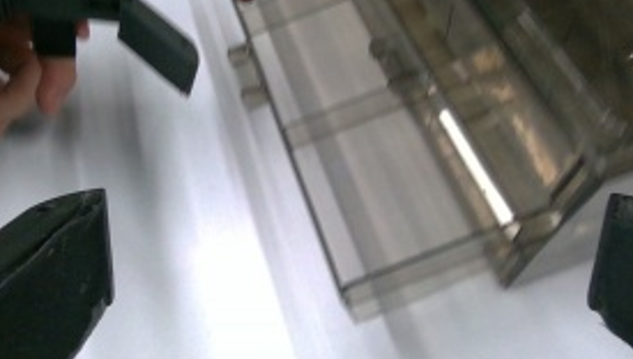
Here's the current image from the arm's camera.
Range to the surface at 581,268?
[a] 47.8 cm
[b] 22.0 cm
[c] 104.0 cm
[b]
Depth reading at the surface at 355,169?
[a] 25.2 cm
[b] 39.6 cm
[a]
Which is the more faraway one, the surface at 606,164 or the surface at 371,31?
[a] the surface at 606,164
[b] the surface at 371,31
[b]
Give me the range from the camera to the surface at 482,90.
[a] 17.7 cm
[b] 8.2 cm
[a]
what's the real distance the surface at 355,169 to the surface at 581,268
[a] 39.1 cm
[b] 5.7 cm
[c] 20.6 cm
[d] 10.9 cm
[d]
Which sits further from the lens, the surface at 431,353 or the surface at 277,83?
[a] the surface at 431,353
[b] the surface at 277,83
[b]
